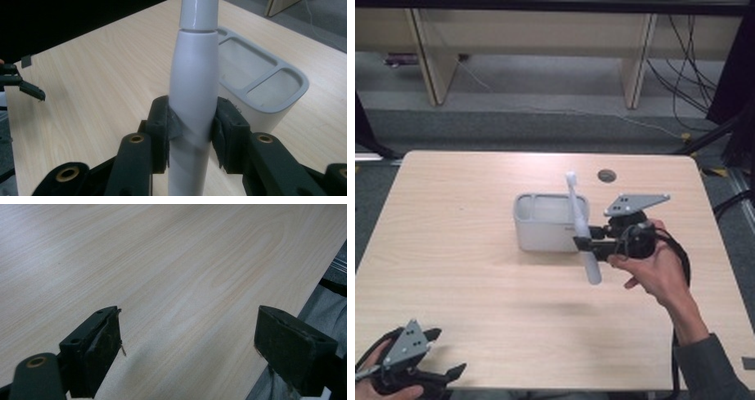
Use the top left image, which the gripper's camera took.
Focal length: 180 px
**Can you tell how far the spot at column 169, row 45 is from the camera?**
0.413 m

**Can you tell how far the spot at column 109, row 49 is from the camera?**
0.426 m

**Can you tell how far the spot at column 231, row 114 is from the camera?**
0.081 m

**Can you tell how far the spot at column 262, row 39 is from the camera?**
0.397 m

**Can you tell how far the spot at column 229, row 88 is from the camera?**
0.178 m

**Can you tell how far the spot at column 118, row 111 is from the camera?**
0.314 m

